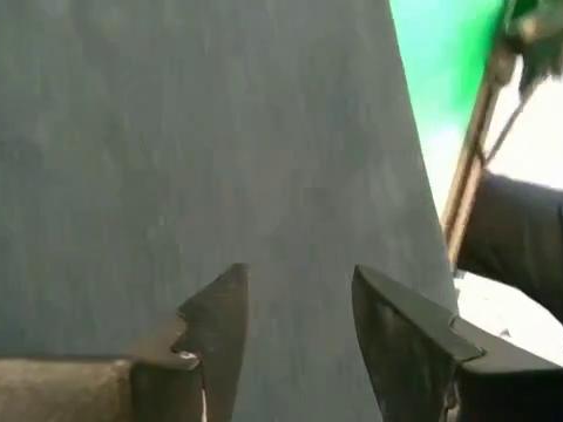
the point at (x=85, y=140) depth from viewpoint	136 mm
the point at (x=104, y=24) depth from viewpoint	145 mm
the point at (x=14, y=220) depth from viewpoint	122 mm
the point at (x=117, y=104) depth from viewpoint	143 mm
the point at (x=355, y=185) depth from viewpoint	190 mm
